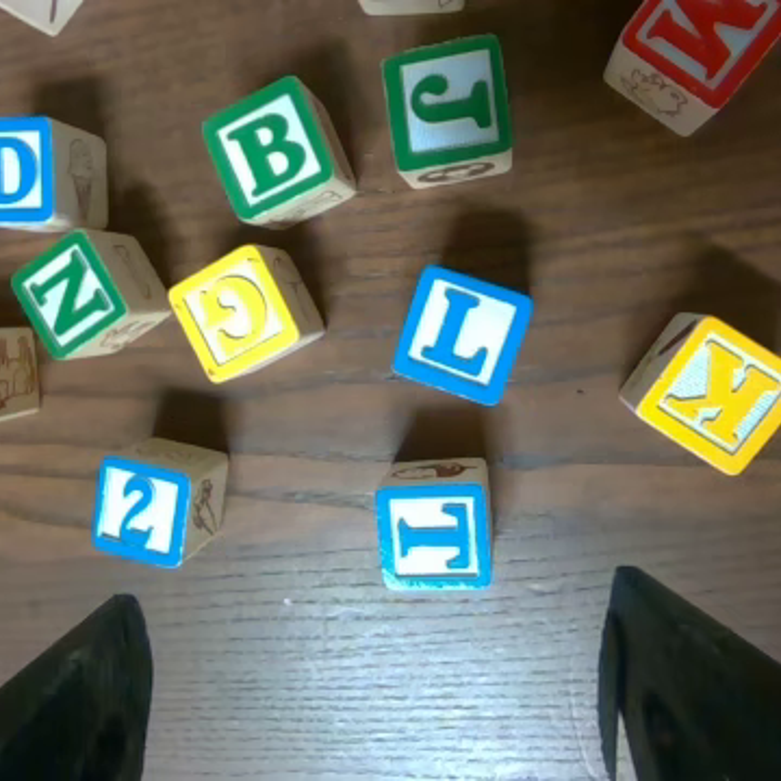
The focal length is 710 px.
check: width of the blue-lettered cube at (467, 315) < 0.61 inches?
No
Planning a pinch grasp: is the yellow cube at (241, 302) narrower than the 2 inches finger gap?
Yes
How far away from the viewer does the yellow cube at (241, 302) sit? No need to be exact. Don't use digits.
Eight inches
